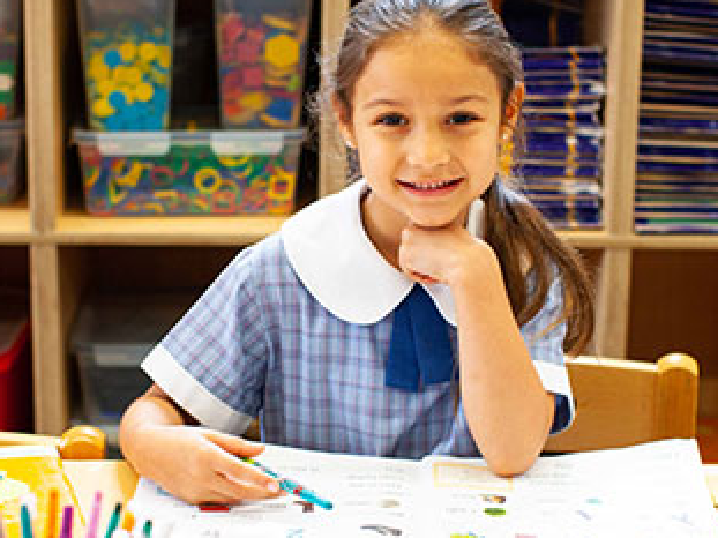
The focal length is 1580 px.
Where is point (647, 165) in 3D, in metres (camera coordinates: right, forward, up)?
(0.41, 2.25, 0.15)

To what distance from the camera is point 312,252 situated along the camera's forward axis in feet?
4.84

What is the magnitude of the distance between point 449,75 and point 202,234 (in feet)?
2.99

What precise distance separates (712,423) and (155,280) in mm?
952

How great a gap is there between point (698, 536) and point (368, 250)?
0.43 metres

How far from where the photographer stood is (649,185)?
2.26 metres

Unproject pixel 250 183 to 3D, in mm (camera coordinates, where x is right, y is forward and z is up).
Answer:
(-155, 2266, 122)

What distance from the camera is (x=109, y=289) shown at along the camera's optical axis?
2.57 metres

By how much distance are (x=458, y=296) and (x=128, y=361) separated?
1034mm

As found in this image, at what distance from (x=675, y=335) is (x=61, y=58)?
1.14 metres

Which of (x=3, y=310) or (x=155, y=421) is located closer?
(x=155, y=421)

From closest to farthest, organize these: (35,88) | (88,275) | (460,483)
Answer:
(460,483) → (35,88) → (88,275)

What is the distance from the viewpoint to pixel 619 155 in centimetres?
219

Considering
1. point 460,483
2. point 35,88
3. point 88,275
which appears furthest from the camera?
point 88,275

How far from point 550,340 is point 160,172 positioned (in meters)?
0.94

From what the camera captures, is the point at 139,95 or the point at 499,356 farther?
the point at 139,95

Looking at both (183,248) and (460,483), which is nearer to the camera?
(460,483)

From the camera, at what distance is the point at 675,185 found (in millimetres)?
2264

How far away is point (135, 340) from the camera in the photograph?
2.32m

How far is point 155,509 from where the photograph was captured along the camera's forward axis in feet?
4.00

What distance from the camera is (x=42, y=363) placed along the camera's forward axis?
87.3 inches

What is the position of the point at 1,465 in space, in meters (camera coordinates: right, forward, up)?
(-0.30, 1.32, -0.16)

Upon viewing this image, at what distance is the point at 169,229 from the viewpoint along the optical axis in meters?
2.19
